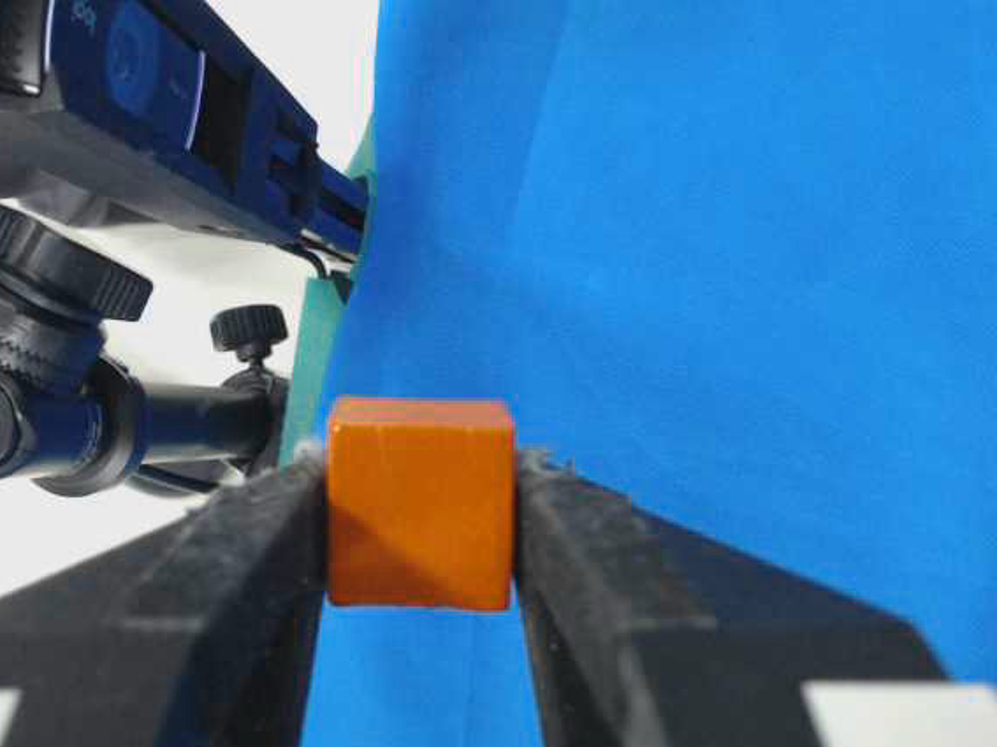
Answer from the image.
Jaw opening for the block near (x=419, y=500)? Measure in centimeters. Around 2.3 centimeters across.
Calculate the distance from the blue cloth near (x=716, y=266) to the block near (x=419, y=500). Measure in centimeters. The distance is about 24.8 centimeters.
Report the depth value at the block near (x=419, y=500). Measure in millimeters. Approximately 142 millimeters.
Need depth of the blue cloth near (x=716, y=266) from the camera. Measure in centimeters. The blue cloth near (x=716, y=266) sits about 36.3 centimeters away.
